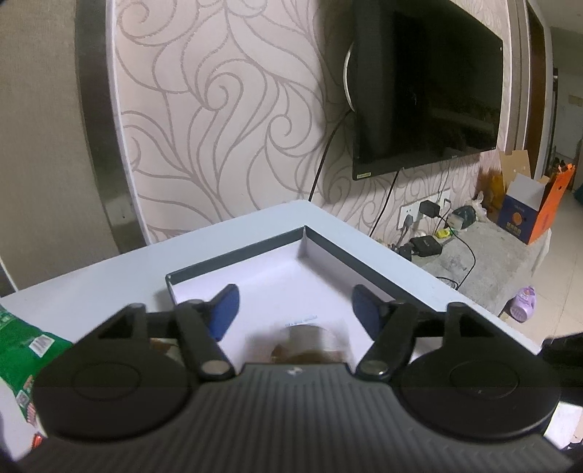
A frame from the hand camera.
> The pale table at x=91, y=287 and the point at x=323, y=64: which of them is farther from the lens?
the point at x=323, y=64
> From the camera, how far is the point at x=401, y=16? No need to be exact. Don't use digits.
forty-three centimetres
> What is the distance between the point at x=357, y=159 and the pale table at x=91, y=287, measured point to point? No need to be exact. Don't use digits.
fifty-three centimetres
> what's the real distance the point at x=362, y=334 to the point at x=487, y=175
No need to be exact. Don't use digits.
one hundred thirty-eight centimetres
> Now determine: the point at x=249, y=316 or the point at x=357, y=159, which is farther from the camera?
the point at x=357, y=159
